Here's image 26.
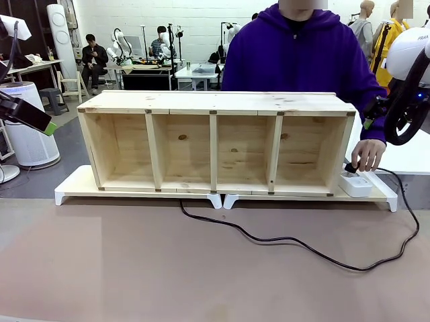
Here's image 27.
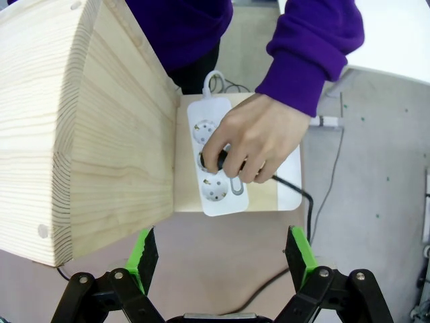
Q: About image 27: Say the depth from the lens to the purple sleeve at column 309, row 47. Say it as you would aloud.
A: twenty-two centimetres
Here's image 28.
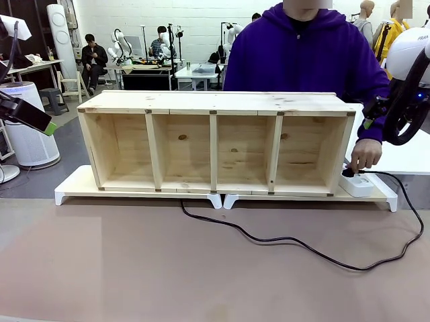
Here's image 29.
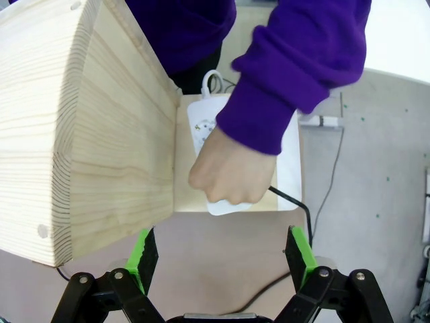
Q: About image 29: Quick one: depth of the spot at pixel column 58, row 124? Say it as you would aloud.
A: eleven centimetres
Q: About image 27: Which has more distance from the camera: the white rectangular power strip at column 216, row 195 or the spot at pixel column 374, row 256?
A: the spot at pixel column 374, row 256
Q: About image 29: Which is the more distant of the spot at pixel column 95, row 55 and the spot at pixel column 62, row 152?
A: the spot at pixel column 95, row 55
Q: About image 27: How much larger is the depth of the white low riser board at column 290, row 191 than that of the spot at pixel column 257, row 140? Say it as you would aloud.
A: twelve centimetres
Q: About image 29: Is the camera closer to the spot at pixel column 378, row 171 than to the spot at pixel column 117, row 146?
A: nope
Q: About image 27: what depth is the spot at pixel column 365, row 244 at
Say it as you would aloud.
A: one hundred twenty-three centimetres
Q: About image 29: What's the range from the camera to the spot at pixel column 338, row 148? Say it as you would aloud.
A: one hundred twenty-nine centimetres
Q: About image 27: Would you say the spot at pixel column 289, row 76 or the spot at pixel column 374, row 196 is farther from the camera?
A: the spot at pixel column 374, row 196
